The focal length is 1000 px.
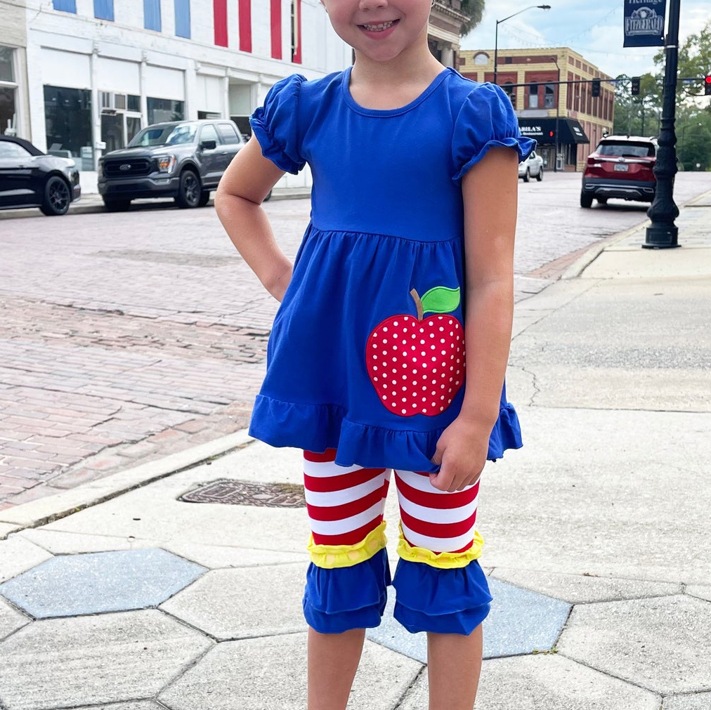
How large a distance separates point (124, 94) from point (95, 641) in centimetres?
2855

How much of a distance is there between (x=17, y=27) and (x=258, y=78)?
11963 mm

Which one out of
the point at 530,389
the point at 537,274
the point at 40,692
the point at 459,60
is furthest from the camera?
the point at 459,60

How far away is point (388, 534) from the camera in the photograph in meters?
3.34

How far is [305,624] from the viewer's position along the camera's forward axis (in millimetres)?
2661

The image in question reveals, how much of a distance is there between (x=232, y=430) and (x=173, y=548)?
1.81 meters

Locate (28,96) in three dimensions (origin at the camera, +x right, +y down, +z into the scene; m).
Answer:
(-8.29, -6.56, 25.71)

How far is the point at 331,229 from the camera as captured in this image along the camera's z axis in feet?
5.92

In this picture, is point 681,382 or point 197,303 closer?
point 681,382

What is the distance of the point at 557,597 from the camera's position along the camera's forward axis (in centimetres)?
280

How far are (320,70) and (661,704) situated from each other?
128 feet

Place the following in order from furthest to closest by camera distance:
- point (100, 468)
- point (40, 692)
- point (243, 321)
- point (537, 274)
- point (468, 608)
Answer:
point (537, 274)
point (243, 321)
point (100, 468)
point (40, 692)
point (468, 608)

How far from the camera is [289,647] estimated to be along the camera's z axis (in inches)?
100.0

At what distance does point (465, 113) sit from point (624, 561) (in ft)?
6.07

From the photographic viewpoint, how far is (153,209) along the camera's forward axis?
2195 cm

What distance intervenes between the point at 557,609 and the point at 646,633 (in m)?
0.25

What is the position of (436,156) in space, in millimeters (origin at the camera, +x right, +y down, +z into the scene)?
(139, -339, 1702)

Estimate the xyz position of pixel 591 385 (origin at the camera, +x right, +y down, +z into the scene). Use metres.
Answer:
(1.36, 0.17, 5.69)

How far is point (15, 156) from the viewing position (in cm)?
1826

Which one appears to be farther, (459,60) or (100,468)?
(459,60)

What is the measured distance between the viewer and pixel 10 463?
4338mm

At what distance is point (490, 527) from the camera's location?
338 centimetres

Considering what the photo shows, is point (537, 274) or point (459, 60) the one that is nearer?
point (537, 274)
